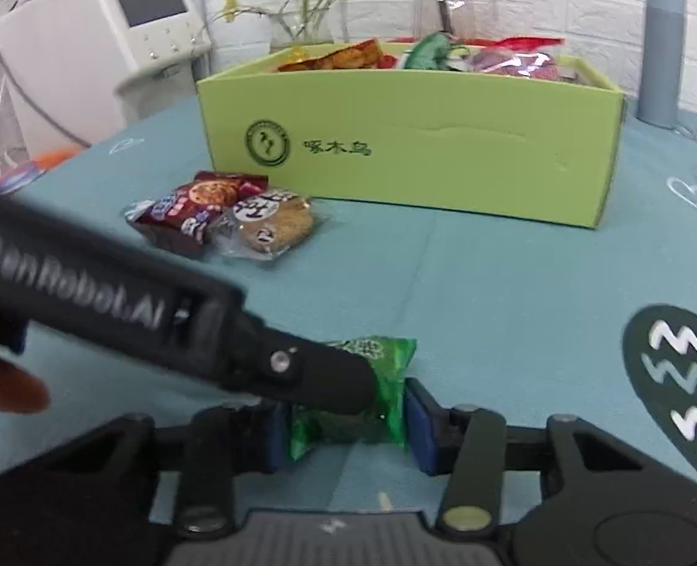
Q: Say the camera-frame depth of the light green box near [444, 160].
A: 0.270 metres
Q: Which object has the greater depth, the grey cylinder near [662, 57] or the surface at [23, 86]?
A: The surface at [23, 86]
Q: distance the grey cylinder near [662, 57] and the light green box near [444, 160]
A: 0.422 metres
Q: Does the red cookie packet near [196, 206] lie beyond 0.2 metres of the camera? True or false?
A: True
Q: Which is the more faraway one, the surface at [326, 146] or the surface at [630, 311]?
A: The surface at [326, 146]
